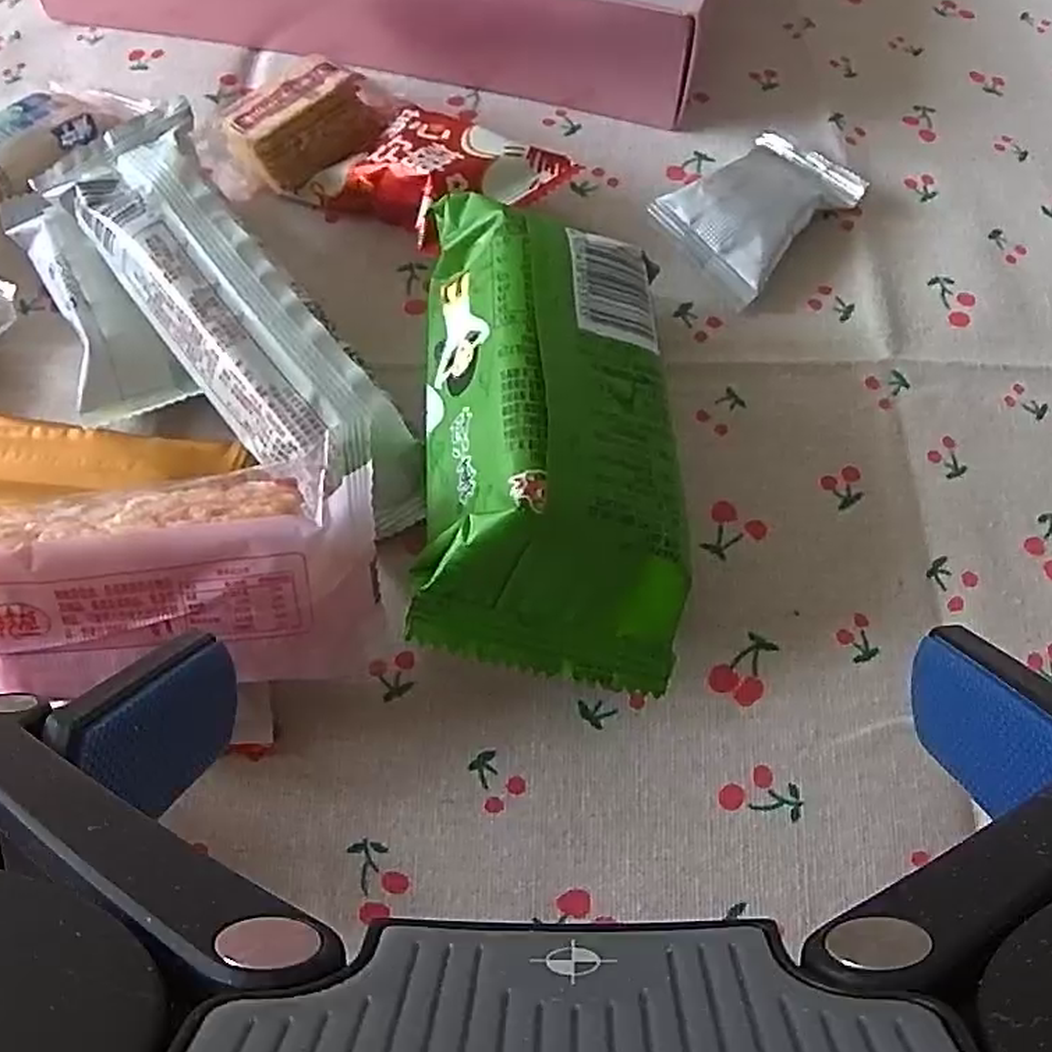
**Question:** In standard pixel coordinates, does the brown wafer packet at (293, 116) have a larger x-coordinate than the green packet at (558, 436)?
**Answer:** no

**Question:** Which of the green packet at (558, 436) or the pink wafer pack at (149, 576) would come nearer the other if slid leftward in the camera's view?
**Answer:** the green packet

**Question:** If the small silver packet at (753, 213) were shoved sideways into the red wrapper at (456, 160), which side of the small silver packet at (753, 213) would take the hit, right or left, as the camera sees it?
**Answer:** left

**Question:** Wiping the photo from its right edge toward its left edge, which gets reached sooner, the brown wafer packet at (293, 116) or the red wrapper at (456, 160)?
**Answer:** the red wrapper

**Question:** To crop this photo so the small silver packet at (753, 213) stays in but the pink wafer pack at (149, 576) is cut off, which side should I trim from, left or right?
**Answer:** left

